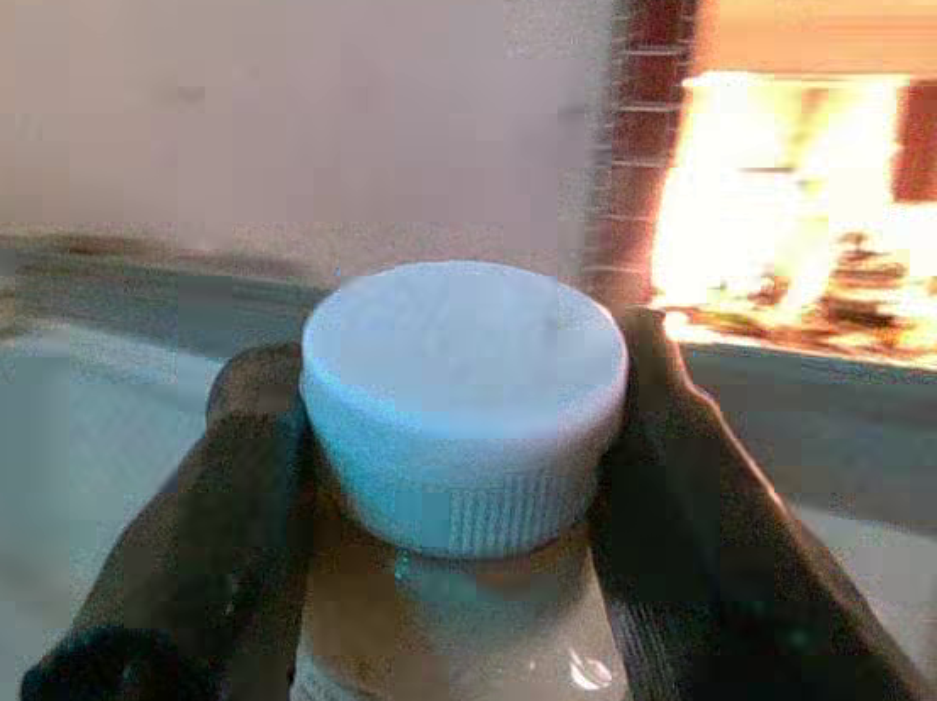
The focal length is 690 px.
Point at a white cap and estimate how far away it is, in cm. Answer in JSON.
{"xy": [461, 395], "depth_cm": 6.8}
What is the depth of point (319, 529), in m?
0.077
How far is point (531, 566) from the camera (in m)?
0.075
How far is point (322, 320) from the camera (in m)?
0.082
